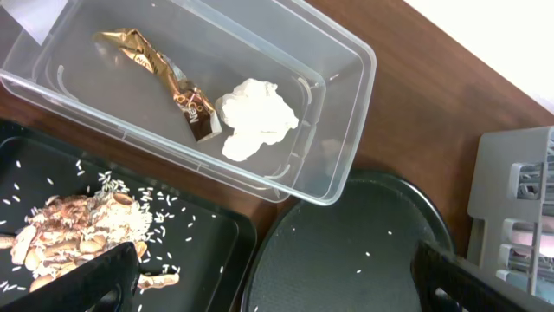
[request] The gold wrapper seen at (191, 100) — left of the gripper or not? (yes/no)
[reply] Yes.
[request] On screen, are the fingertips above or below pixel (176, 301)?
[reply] In the photo, the fingertips are above pixel (176, 301).
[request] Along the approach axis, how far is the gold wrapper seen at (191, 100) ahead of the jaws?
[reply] Estimated 23 centimeters.
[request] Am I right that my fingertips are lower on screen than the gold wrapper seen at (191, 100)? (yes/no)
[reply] Yes.
